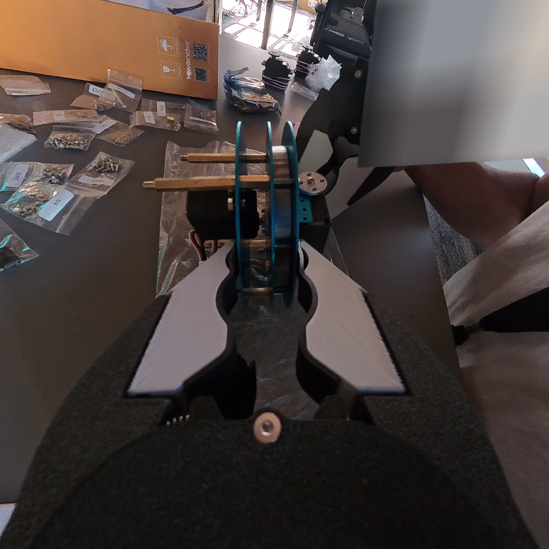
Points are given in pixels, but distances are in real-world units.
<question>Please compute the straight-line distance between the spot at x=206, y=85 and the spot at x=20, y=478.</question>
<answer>About 43.2 cm</answer>
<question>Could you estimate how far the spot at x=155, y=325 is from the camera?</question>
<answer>About 8.0 cm</answer>
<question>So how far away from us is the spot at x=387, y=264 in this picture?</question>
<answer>About 26.5 cm</answer>
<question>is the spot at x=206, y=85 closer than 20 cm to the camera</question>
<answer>No</answer>
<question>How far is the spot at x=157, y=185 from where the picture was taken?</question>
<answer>About 11.8 cm</answer>
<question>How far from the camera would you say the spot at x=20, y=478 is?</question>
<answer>About 12.8 cm</answer>
